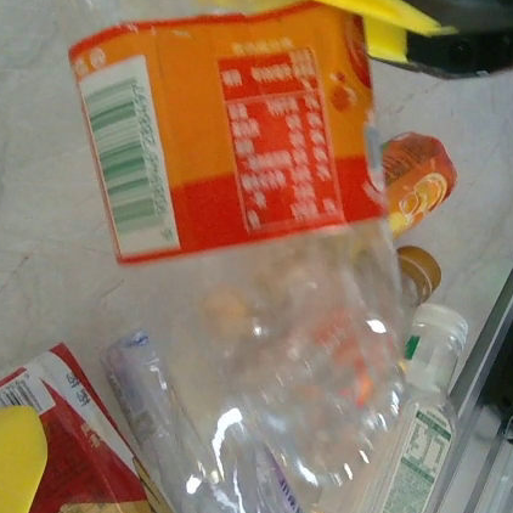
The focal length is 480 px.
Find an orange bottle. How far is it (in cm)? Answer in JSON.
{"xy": [418, 176], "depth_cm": 31.7}
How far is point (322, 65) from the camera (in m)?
0.081
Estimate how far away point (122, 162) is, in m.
0.083
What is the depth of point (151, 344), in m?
0.247
